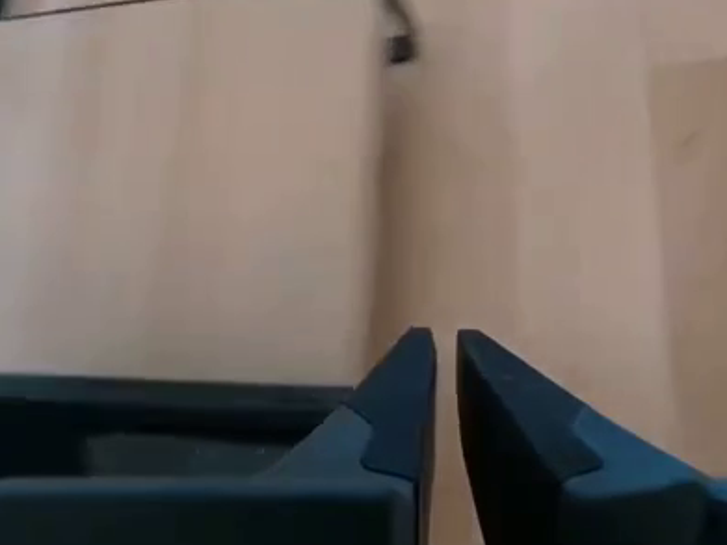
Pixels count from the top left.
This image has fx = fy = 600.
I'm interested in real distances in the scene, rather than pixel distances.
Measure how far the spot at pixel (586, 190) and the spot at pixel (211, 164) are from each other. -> 5.0 inches
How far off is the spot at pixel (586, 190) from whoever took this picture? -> 8.0 inches
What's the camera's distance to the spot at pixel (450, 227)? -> 8.5 inches
